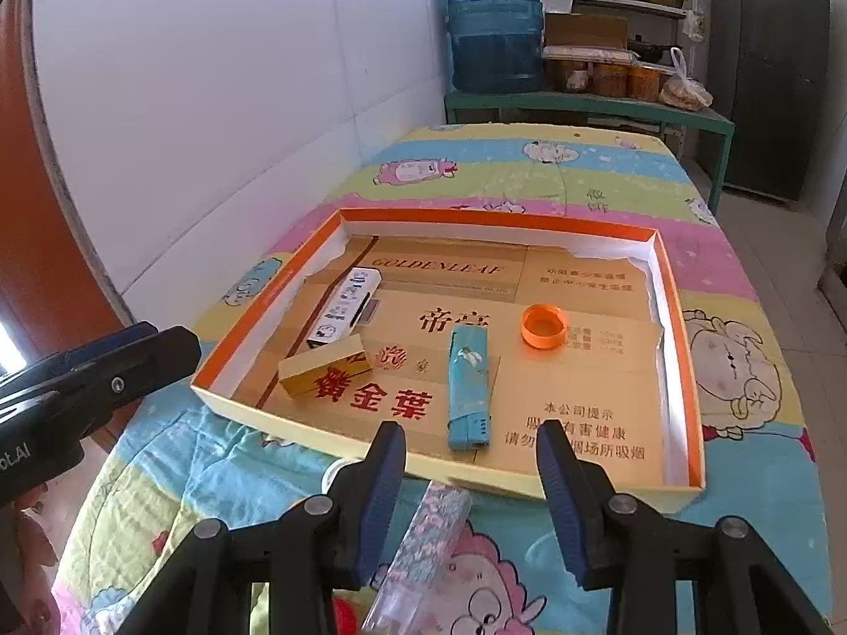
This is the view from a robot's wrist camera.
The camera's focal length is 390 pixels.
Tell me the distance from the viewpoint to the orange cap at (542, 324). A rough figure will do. ~0.25 meters.
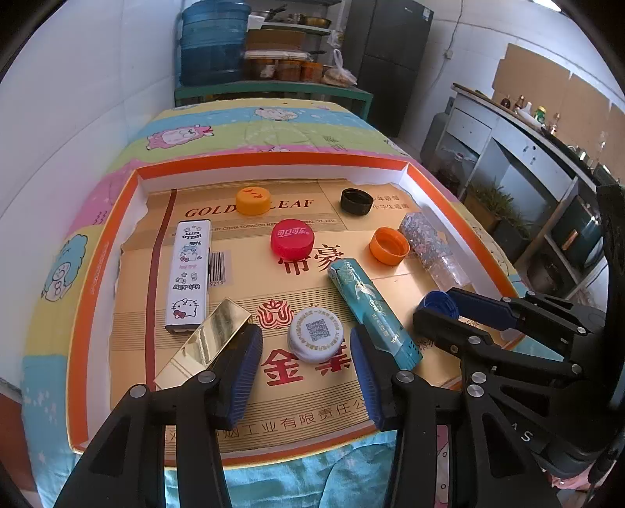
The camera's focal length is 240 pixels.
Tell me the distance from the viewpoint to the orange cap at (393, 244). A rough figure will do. ~0.18 meters.
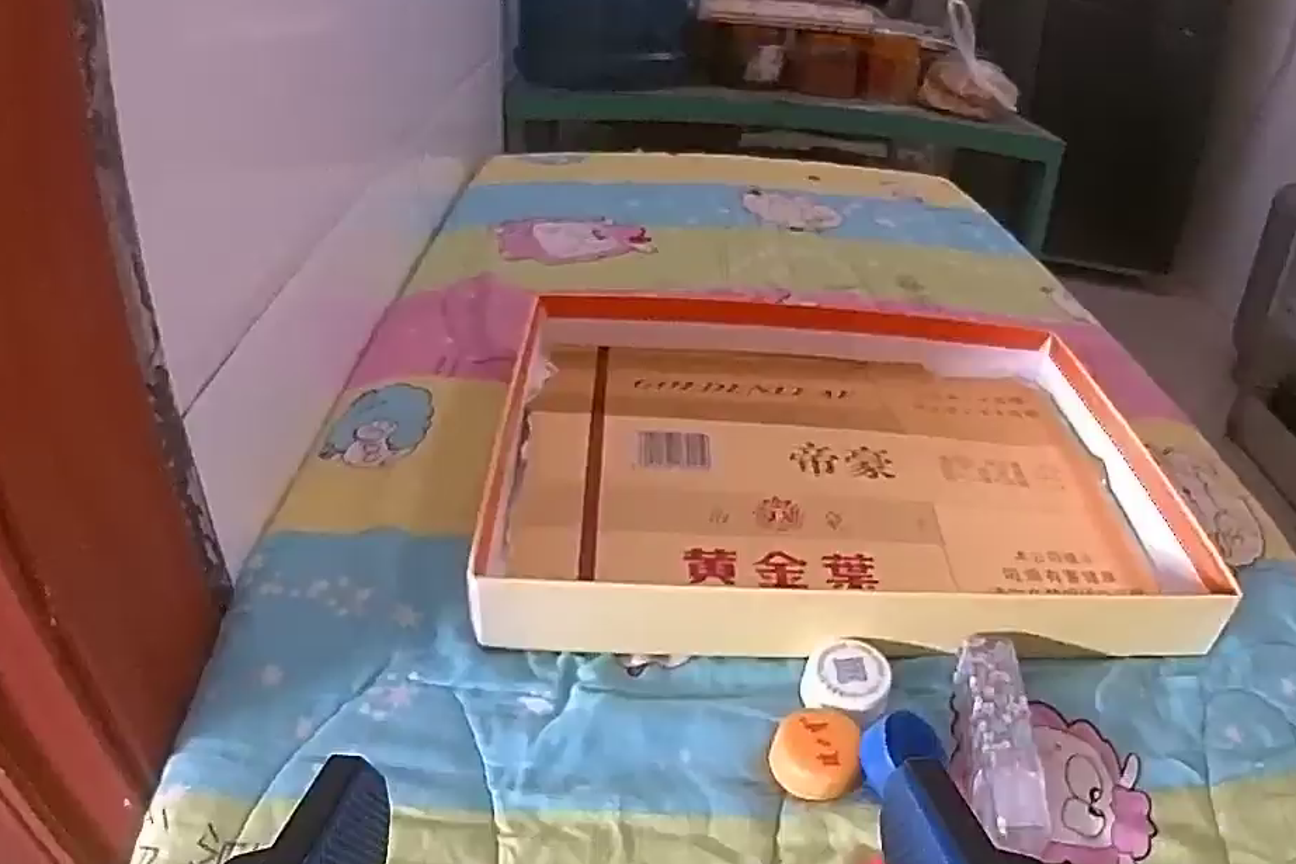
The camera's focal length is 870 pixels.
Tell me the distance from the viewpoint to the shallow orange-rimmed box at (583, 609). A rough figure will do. ~0.29 meters.
